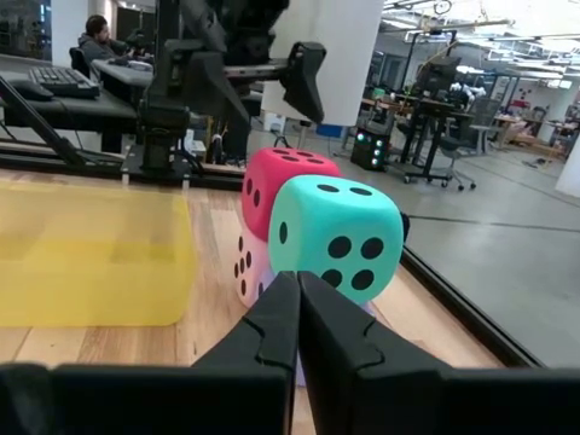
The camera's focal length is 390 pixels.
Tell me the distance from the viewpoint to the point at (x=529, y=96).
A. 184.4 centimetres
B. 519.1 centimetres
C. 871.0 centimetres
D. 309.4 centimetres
B
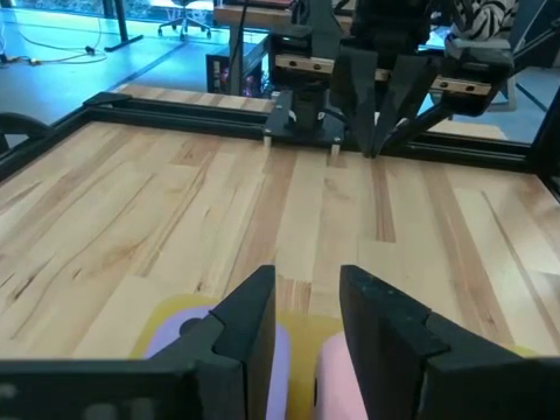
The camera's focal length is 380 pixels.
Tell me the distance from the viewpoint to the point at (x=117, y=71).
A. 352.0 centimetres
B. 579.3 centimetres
A
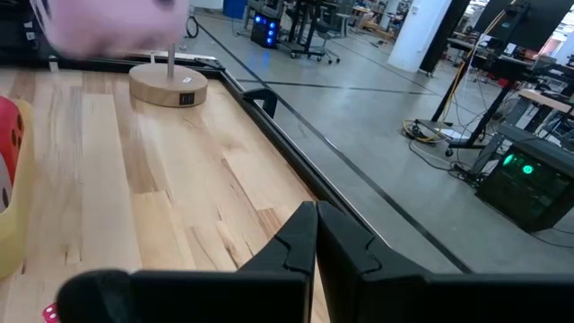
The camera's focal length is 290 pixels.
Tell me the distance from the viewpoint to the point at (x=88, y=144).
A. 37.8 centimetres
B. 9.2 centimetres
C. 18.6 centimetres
A
